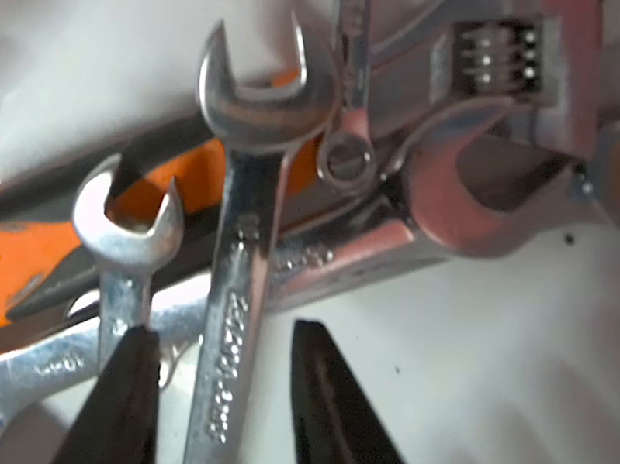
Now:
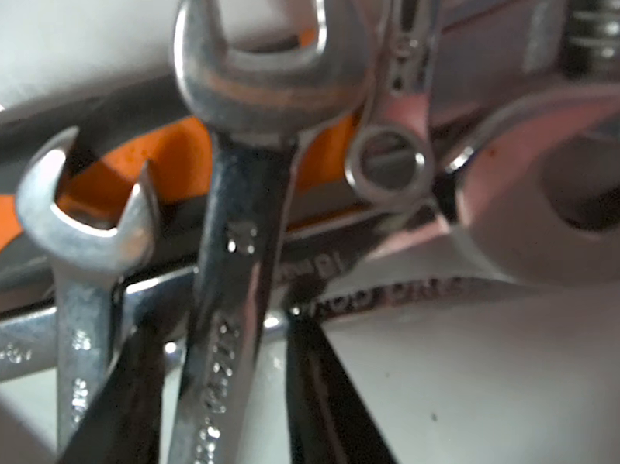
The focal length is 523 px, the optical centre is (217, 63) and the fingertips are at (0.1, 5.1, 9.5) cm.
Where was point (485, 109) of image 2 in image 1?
[411, 123]
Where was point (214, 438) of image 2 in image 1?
[227, 401]
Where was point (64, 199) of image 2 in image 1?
[110, 212]
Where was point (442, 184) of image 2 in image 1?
[390, 181]
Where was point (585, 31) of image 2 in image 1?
[469, 64]
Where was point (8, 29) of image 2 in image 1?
[52, 80]
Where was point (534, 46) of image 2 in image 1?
[435, 76]
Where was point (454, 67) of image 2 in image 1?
[382, 94]
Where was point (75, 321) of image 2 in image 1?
[116, 311]
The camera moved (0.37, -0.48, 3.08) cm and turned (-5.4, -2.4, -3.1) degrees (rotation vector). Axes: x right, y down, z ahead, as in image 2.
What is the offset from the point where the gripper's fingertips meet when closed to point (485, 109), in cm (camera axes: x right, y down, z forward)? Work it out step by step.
Match in image 1: (411, 123)
Lens distortion: small
Without the rotation = (411, 123) rotated by (5.4, 2.4, 3.1) degrees = (433, 85)
Shift in x = 433 − 485 = -52 px
Pixels from centre = 433 − 217 = 216 px
Depth = (focal length × move right − pixels from centre × move ahead) / shift = (523 × 0.37 − 216 × 3.08) / (-52) = (193.51 − 665.28) / (-52) = -471.77 / (-52) = 9.1 cm
Right of the camera = (x − centre x) × depth / focal length = (485 − 217) × 9.1 / 523 = 4.7 cm
Down from the camera = (y − centre y) × depth / focal length = (109 − 63) × 9.1 / 523 = 0.8 cm
From the fingertips = (right, down, depth) − fingertips = (4.7, 0.8, 9.1) − (0.1, 5.1, 9.5) = (4.6, -4.3, -0.4) cm
Between the fingers? no
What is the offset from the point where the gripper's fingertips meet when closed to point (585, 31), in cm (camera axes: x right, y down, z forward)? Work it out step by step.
Match in image 1: (469, 64)
Lens distortion: small
Without the rotation = (469, 64) rotated by (5.4, 2.4, 3.1) degrees = (498, 29)
Shift in x = 498 − 585 = -87 px
Pixels from centre = 498 − 217 = 281 px
Depth = (focal length × move right − pixels from centre × move ahead) / shift = (523 × 0.37 − 281 × 3.08) / (-87) = (193.51 − 865.48) / (-87) = -671.97 / (-87) = 7.7 cm
Right of the camera = (x − centre x) × depth / focal length = (585 − 217) × 7.7 / 523 = 5.4 cm
Down from the camera = (y − centre y) × depth / focal length = (31 − 63) × 7.7 / 523 = -0.5 cm
From the fingertips = (right, down, depth) − fingertips = (5.4, -0.5, 7.7) − (0.1, 5.1, 9.5) = (5.3, -5.6, -1.8) cm
Between the fingers? no
